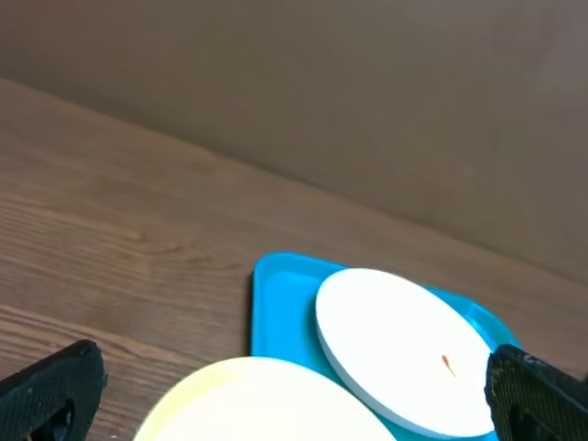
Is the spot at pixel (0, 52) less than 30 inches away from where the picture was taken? Yep
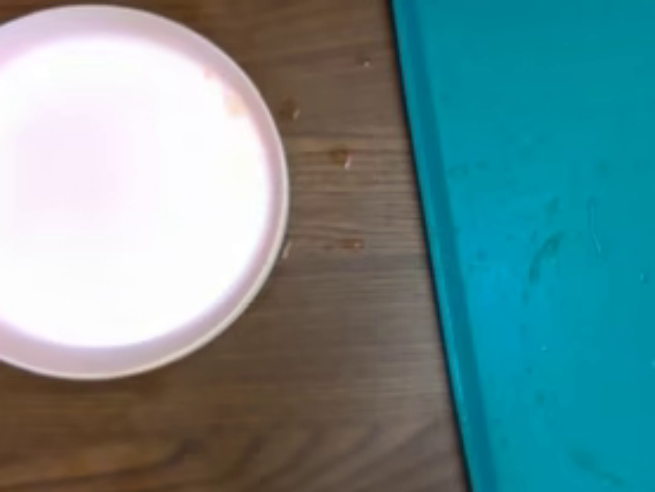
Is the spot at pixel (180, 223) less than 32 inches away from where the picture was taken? Yep
